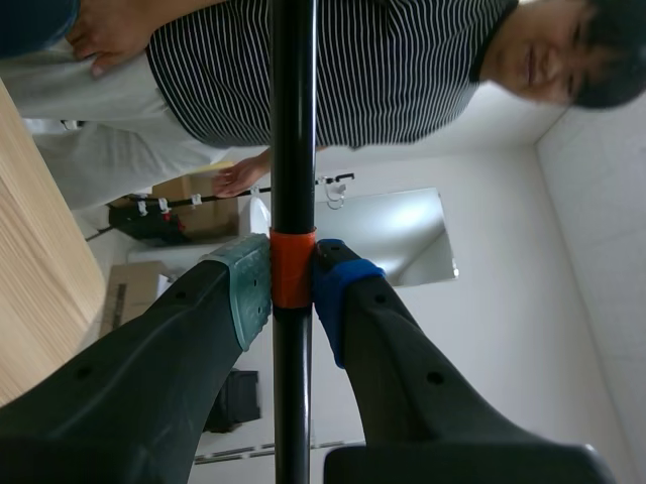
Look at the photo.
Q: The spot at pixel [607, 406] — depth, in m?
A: Around 2.178 m.
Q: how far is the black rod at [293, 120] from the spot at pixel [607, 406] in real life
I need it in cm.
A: The distance is about 276.9 cm.
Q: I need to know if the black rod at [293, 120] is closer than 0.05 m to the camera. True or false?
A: False.
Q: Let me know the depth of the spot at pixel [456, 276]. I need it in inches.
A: Looks like 94.6 in.
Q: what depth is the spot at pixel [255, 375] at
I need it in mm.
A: 2134 mm or so.
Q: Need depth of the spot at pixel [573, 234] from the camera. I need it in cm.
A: I'd say 229.8 cm.
